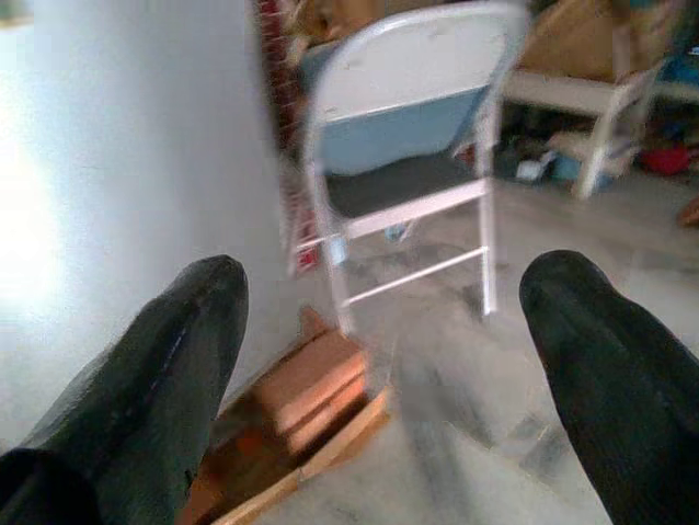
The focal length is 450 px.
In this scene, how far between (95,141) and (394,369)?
0.76m

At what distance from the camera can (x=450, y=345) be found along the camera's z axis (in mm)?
1055

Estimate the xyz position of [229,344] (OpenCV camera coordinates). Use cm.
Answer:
(-2.5, 1.7, 9.3)

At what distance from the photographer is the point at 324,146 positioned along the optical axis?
825mm

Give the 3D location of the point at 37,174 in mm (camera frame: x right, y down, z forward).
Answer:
(-295, -83, 416)

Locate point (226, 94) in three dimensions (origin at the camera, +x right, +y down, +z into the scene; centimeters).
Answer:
(-15.3, -20.8, 54.4)

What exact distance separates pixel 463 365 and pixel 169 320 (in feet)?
3.29

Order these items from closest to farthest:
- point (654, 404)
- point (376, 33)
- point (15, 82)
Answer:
point (654, 404) < point (15, 82) < point (376, 33)

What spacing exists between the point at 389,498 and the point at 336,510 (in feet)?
0.32

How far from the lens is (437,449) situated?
2.818 feet

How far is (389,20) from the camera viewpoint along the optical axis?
64.3 centimetres

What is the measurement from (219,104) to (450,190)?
0.53 metres

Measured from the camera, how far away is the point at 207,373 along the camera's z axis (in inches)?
3.14

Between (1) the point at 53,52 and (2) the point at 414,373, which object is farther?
(2) the point at 414,373

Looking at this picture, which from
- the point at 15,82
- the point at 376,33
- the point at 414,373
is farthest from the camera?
the point at 414,373

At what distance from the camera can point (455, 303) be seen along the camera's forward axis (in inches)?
46.38

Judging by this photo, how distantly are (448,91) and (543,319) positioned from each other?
0.82 metres

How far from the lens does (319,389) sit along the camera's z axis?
0.80 m

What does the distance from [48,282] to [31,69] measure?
0.20 m

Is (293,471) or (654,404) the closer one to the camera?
(654,404)

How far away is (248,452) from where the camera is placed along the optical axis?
86.3 cm

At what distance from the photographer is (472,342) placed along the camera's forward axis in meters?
1.06

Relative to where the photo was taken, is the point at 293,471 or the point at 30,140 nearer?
the point at 30,140
